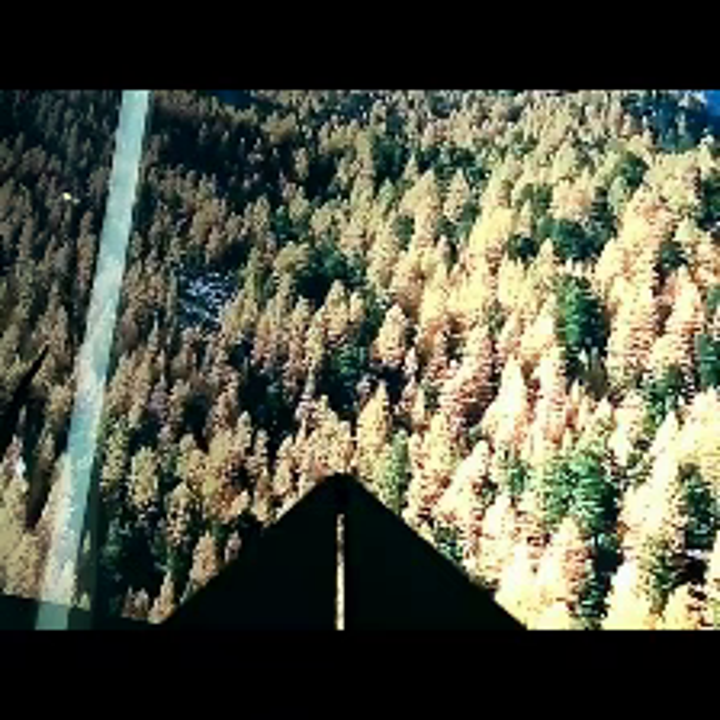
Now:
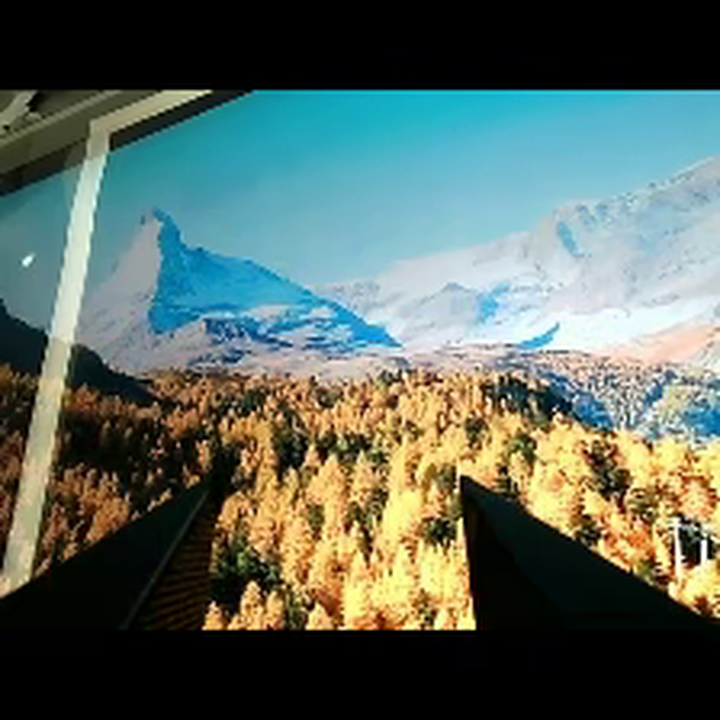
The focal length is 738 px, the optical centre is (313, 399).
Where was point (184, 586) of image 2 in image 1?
on the gripper
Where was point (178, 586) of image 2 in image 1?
on the gripper
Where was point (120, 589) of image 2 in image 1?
on the gripper
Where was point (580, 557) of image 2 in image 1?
on the gripper
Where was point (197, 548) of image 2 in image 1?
on the gripper
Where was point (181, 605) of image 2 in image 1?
on the gripper
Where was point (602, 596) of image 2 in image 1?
on the gripper
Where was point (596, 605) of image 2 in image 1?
on the gripper
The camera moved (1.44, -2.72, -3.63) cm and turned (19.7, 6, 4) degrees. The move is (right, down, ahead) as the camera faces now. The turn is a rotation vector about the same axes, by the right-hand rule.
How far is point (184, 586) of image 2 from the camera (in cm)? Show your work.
Same point in image 1: it moves with the camera, so can't triangulate
Estimated depth ~ 13.8 cm
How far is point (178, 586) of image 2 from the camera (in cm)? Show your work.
Same point in image 1: it moves with the camera, so can't triangulate
Estimated depth ~ 13.3 cm
